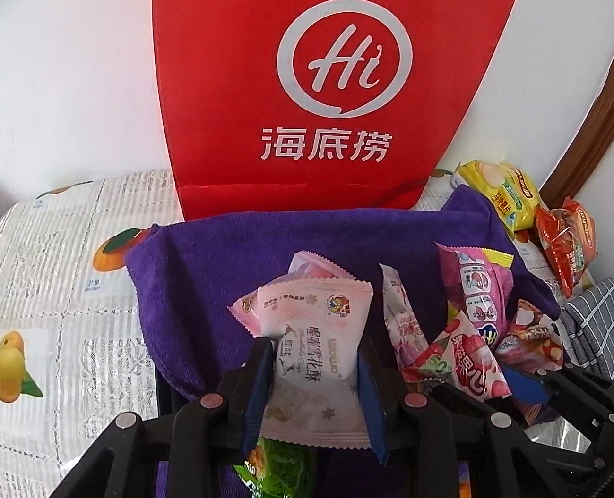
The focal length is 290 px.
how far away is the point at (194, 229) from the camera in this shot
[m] 0.202 metres, roughly.
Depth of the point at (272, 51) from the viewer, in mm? Close to 136 millimetres.
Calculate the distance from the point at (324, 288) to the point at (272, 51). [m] roughly 0.133 metres
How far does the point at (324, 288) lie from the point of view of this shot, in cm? Close to 13.5 centimetres.
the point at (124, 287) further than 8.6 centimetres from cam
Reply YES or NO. YES
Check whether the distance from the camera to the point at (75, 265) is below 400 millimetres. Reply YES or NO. YES
